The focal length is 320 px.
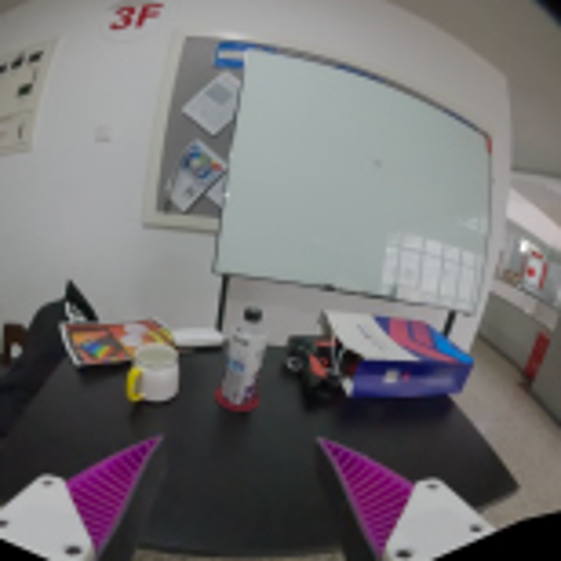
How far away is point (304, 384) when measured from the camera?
2.318ft

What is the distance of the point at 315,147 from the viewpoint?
1079 mm

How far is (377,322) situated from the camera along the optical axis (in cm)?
94.1

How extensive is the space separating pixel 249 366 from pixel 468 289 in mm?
1212

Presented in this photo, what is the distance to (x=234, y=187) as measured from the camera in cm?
105.4

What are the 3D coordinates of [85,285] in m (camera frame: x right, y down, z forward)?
(-1.002, 0.001, 1.435)

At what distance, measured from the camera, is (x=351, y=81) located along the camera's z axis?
106.3 centimetres

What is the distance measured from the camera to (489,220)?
1276 millimetres

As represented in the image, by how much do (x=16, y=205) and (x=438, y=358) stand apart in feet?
6.50

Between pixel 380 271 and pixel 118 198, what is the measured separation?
1222mm

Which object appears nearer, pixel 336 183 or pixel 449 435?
pixel 449 435

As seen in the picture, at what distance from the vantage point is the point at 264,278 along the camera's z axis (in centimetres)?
112.1

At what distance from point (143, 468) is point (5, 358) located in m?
1.40

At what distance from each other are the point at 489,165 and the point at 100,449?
1.81m

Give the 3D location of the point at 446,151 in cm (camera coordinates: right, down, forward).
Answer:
(74.5, -59.2, 118.1)

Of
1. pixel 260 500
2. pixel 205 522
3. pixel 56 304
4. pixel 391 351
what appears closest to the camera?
pixel 205 522

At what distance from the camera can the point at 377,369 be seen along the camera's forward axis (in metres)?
0.69

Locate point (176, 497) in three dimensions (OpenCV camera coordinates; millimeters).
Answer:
(-135, 291, 342)

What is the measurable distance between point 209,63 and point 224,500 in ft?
5.37

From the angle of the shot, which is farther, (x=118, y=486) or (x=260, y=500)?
(x=260, y=500)

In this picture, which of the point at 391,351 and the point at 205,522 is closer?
the point at 205,522

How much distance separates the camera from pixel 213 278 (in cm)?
154.8

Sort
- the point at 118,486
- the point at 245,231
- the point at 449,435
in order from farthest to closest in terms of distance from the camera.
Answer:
the point at 245,231
the point at 449,435
the point at 118,486
